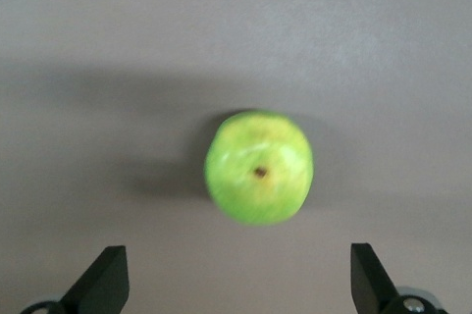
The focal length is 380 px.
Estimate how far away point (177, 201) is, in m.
0.313
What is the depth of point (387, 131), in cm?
31.6
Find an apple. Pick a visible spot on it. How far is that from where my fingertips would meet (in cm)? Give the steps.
Where the fingertips would meet: at (239, 251), depth: about 16.4 cm
Apple: at (258, 160), depth: about 24.2 cm
Forward = object depth - fingertip depth = 24.2 - 16.4 = 7.8 cm
Right of the fingertips: about 0.7 cm
Down from the fingertips: about -3.0 cm
Distance = sqrt(forward^2 + right^2 + down^2) = sqrt(7.8^2 + 0.7^2 + (-3.0)^2) = 8.4 cm
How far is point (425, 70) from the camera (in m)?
0.311
